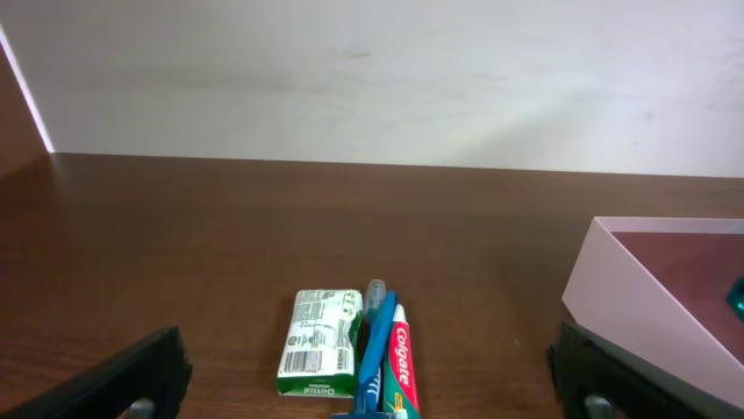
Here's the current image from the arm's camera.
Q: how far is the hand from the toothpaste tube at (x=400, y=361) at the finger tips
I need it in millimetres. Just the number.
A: 189
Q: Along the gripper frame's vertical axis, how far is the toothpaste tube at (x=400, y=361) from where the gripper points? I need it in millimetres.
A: down by 142
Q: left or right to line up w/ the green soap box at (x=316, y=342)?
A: left
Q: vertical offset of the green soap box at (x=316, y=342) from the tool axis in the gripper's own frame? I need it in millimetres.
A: down by 128
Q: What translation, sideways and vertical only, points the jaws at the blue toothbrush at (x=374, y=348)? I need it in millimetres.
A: right by 1, then down by 135
